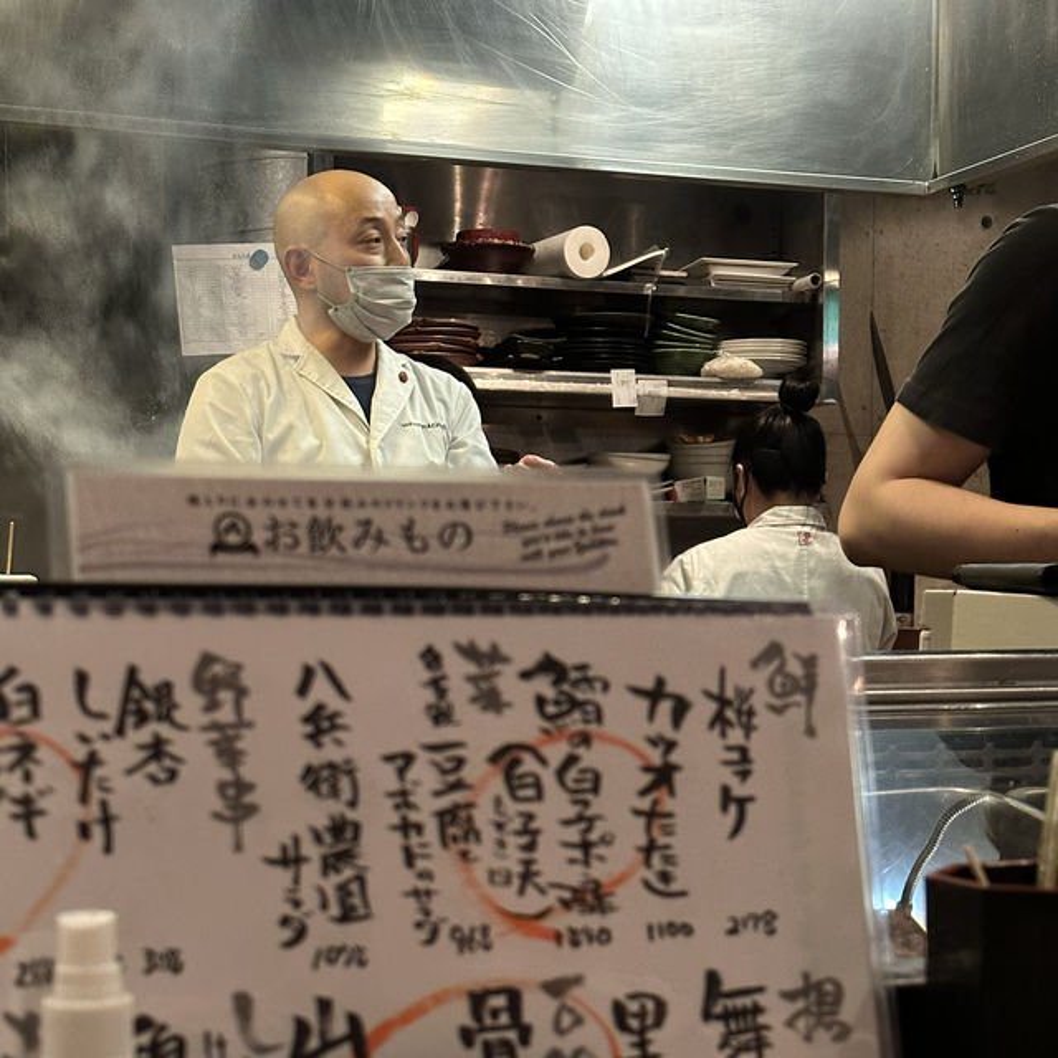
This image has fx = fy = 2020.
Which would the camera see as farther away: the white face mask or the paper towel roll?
the paper towel roll
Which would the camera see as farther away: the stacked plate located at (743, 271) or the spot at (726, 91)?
the stacked plate located at (743, 271)
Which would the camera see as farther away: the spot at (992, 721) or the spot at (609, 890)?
the spot at (992, 721)
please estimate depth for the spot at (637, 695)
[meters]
1.65 m
